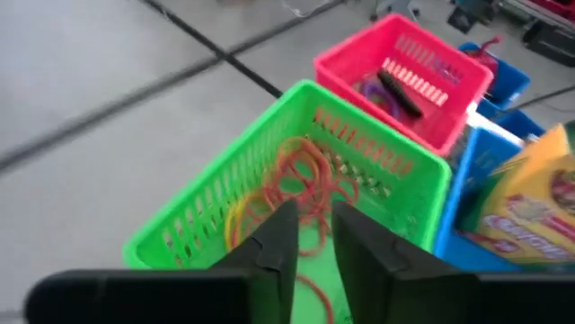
I want to touch the green basket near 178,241. How should I move, in my own frame (meters)?
left by 0.065 m / down by 0.029 m / forward by 0.025 m
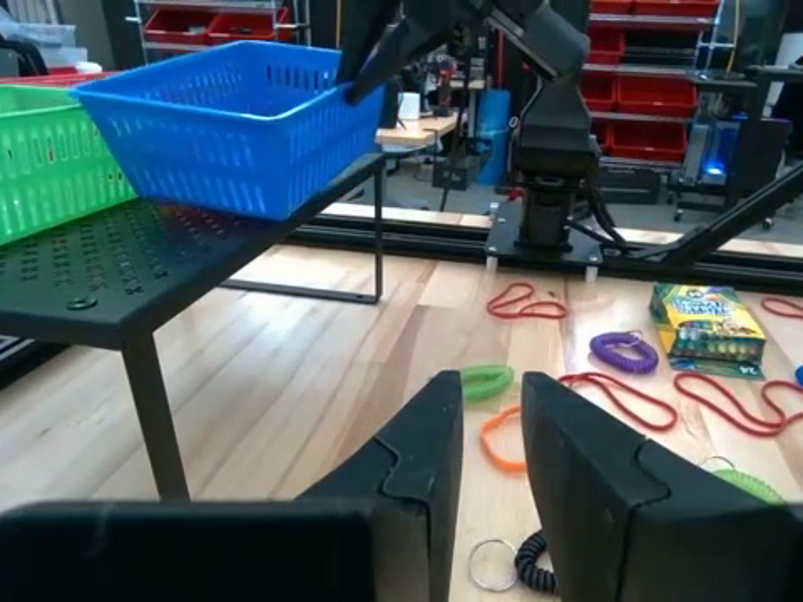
I want to touch the blue basket near 233,131. How should I move, in my own frame (meters)?
left by 0.104 m / up by 0.047 m / forward by 0.153 m
